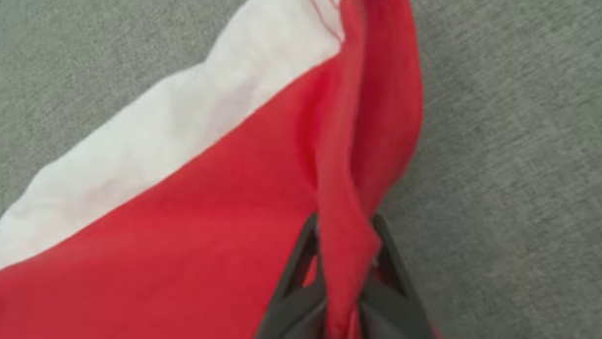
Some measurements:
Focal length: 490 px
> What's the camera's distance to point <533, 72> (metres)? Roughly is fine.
Roughly 0.11 metres
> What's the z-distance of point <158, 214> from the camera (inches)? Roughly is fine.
Roughly 6 inches
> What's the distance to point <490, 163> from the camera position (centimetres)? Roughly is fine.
Roughly 11 centimetres
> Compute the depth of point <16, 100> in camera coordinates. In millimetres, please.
Roughly 200 millimetres
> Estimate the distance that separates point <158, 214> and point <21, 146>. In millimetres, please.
Roughly 82 millimetres
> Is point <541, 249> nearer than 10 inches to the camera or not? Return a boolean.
True
